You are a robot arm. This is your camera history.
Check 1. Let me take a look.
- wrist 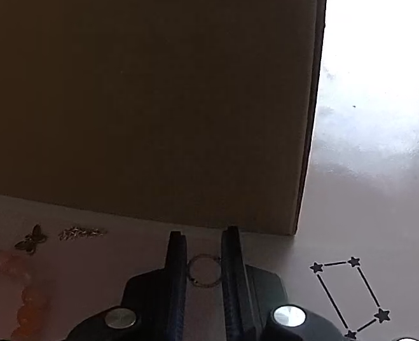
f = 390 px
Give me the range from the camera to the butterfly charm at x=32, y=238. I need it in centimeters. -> Maybe 16.5 centimeters.
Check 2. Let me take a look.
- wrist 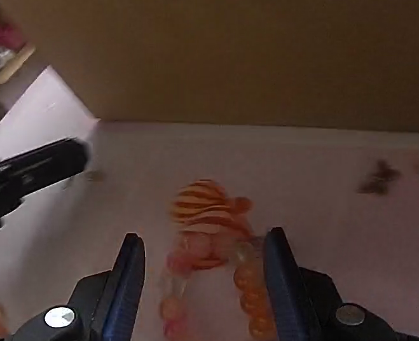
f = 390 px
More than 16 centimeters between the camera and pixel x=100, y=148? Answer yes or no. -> Yes
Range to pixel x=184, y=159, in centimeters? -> Depth: 18.3 centimeters.
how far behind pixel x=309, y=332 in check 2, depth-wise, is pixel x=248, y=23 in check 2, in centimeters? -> Close to 4.9 centimeters.
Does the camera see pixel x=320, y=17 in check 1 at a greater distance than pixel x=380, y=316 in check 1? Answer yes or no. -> No
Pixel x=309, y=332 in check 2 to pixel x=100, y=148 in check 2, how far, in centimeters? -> approx 18.0 centimeters
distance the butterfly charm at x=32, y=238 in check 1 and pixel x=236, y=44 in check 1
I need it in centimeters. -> I get 12.8 centimeters.
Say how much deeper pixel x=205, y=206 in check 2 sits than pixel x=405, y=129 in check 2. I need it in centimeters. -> Around 2.8 centimeters, I think.
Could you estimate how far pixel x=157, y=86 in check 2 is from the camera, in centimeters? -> The depth is 17.9 centimeters.
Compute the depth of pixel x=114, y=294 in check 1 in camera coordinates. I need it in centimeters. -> Approximately 14.3 centimeters.
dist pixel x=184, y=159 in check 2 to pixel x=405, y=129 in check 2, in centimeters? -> Approximately 9.9 centimeters.
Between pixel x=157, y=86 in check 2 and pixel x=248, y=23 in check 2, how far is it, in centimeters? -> It comes to 7.0 centimeters.
